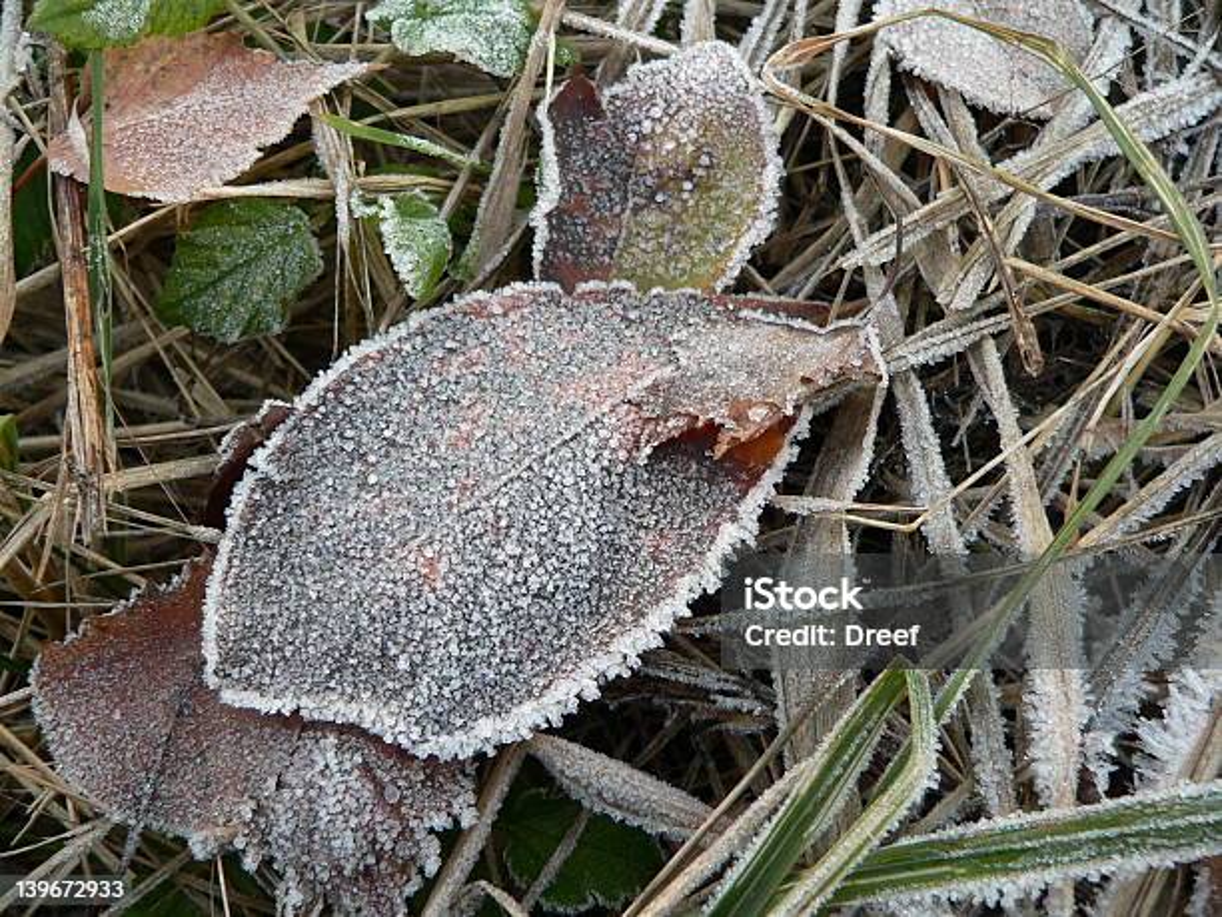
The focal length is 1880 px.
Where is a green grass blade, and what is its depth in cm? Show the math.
Pixel: (400, 140)
Endpoints: (316, 116), (488, 168)
Span in the image = sqrt((488 - 316)^2 + (168 - 116)^2) = 180 px
Actual span ≈ 1.9 cm
Depth = focal length * actual span / span in the image = 1880 * 1.9 / 180 = 19.8 cm
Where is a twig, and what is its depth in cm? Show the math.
Pixel: (78, 330)
Endpoints: (58, 50), (94, 534)
Span in the image = sqrt((94 - 58)^2 + (534 - 50)^2) = 485 px
Actual span ≈ 5.0 cm
Depth = focal length * actual span / span in the image = 1880 * 5.0 / 485 = 19.4 cm
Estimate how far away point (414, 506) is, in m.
0.179
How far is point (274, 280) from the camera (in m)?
0.198
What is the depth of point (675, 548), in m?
0.181
